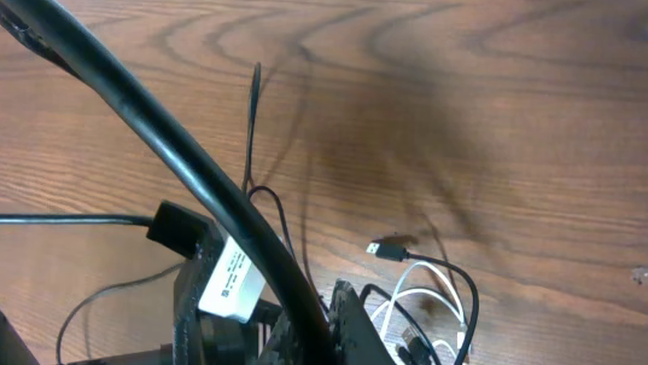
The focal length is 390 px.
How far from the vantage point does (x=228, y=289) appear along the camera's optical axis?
179 mm

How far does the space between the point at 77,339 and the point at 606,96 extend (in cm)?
66.3

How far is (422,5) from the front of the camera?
1.355 ft

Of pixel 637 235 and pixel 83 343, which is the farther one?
pixel 83 343

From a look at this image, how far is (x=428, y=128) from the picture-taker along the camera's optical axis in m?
0.40

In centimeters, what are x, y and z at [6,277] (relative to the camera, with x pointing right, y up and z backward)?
(-47.0, -14.0, -56.1)

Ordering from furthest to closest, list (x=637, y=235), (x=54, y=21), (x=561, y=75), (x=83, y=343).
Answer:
(x=83, y=343)
(x=561, y=75)
(x=637, y=235)
(x=54, y=21)

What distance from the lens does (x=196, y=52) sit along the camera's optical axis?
49.8cm

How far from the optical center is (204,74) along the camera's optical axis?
0.49 meters

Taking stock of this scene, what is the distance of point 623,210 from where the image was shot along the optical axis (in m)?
0.34

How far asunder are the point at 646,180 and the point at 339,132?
27.6 cm

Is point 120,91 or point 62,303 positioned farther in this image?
point 62,303

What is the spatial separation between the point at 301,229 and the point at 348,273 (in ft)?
0.23

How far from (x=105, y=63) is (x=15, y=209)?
2.178ft

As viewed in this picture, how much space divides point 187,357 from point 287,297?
131mm

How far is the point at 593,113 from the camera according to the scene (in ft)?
1.16

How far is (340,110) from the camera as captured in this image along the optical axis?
0.43 meters

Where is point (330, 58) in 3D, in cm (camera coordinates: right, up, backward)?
(0.7, 13.9, -43.9)

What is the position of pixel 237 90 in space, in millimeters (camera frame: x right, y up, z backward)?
(-106, 112, -472)

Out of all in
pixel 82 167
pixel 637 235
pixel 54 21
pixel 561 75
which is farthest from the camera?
pixel 82 167

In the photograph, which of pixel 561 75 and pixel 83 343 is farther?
pixel 83 343

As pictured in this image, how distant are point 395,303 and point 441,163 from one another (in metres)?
0.14

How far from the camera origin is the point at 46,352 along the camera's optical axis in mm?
520
